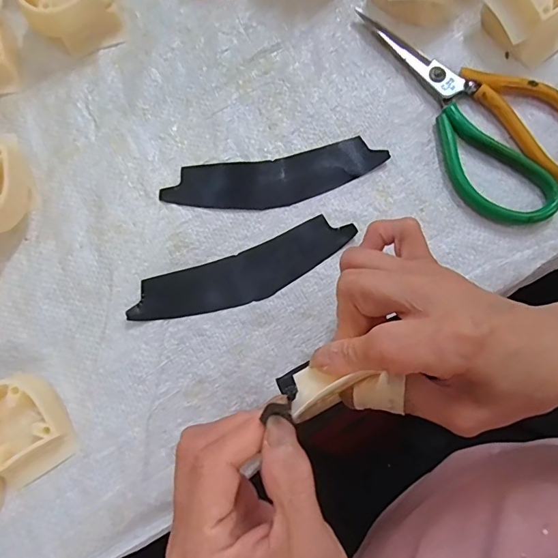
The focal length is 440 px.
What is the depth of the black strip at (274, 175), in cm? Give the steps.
Edge pixels: (159, 199), (387, 160)
Physical span ~ 16.0 cm
Span in the image = sqrt((387 - 159)**2 + (199 - 160)**2) = 231 px
Depth = focal length * physical span / span in the image = 440 * 16.0 / 231 = 30.5 cm
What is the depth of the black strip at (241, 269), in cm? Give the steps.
Edge pixels: (126, 318), (356, 233)
Physical span ~ 16.2 cm
Span in the image = sqrt((356 - 126)**2 + (318 - 233)**2) = 245 px
Depth = focal length * physical span / span in the image = 440 * 16.2 / 245 = 29.1 cm
